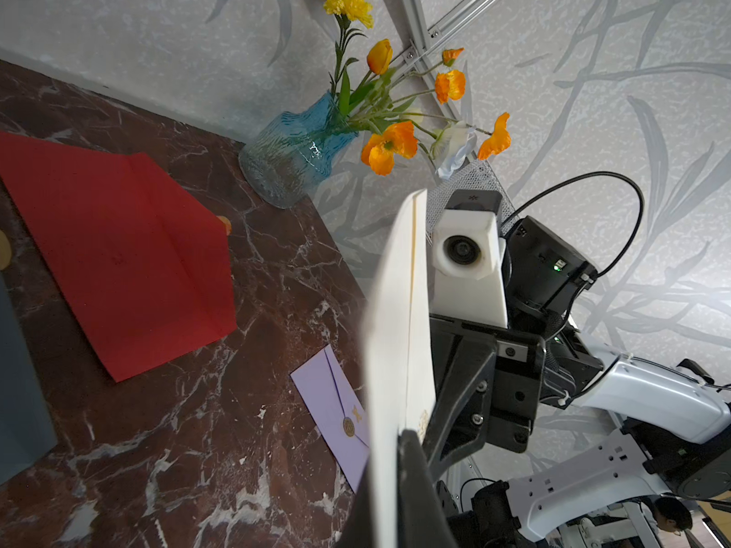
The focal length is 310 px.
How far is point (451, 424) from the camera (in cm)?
15.4
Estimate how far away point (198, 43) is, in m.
0.424
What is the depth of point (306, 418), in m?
0.397
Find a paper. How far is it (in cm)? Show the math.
Pixel: (131, 242)
Endpoints: (46, 261), (181, 188)
Size in pixels = sqrt((181 - 46)^2 + (261 - 188)^2) = 153 px
Physical size ≈ 14.4 cm
Depth = focal length * physical size / size in pixels = 310 * 14.4 / 153 = 29.2 cm
